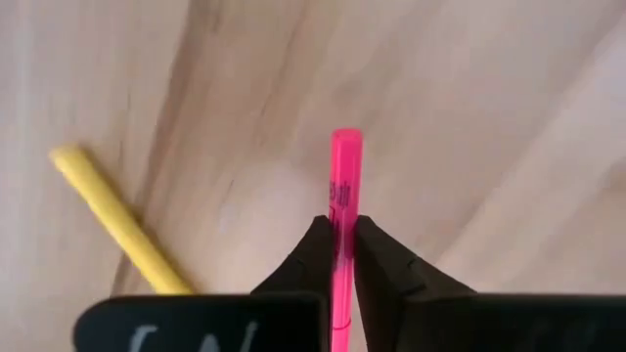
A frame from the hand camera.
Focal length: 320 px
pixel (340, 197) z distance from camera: 3.7 inches.
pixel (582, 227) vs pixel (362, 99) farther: Pixel (582, 227).
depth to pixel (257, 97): 4.3 inches.
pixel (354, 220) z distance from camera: 3.9 inches.
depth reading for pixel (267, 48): 4.0 inches.
